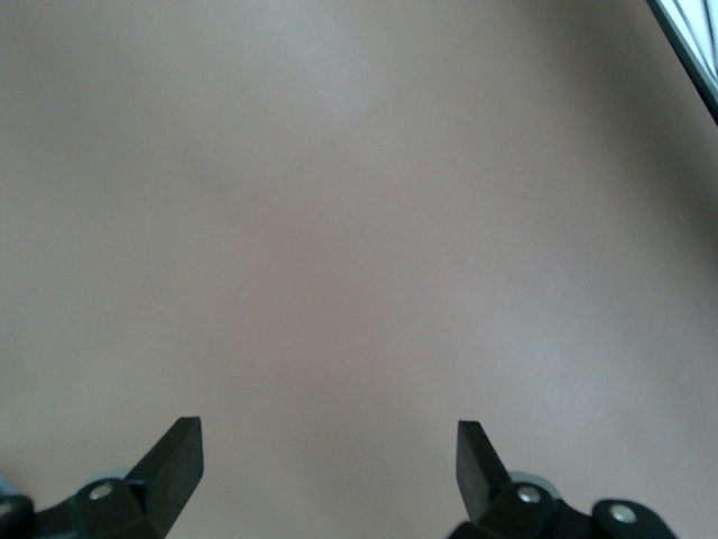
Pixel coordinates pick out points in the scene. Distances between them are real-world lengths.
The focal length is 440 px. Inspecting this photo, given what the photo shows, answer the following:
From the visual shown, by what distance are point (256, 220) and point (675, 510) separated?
0.628 metres

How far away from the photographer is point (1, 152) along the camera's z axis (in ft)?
1.548

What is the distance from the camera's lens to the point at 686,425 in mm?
528

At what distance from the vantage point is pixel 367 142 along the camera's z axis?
47.8cm

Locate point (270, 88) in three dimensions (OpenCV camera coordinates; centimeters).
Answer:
(-9.8, -19.8, 46.8)

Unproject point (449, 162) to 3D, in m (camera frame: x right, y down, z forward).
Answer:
(0.097, -0.121, 0.482)

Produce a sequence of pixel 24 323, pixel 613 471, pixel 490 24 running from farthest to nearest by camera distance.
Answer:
pixel 613 471 > pixel 24 323 > pixel 490 24

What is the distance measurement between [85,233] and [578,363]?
0.591 meters

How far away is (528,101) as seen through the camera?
0.474m

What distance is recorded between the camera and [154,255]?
49.0 centimetres

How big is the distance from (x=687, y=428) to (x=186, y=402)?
609mm

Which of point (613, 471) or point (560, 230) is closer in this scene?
point (560, 230)

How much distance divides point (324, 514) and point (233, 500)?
0.113 meters

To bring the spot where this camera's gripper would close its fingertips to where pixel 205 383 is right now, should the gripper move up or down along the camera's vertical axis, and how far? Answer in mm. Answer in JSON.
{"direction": "down", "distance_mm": 73}

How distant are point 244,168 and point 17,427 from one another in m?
0.412

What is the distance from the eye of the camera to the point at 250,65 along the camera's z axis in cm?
46.5

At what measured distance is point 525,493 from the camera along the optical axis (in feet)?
0.341

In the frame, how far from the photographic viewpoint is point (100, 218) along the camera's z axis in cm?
48.3

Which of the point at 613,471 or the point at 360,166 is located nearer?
the point at 360,166

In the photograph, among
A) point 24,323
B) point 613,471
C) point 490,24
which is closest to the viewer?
point 490,24

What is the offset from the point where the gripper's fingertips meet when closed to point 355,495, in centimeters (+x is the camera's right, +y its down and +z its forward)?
(0.3, 21.7, 36.8)

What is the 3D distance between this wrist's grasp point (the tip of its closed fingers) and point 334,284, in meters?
0.338

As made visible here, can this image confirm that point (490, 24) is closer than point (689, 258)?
Yes

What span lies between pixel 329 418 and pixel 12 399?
0.375 meters

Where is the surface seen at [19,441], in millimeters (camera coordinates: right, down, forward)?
(-410, 205, 516)

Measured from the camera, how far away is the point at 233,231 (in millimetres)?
488

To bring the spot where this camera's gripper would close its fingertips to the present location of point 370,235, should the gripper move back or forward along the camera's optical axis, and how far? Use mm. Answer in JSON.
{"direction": "forward", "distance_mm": 328}
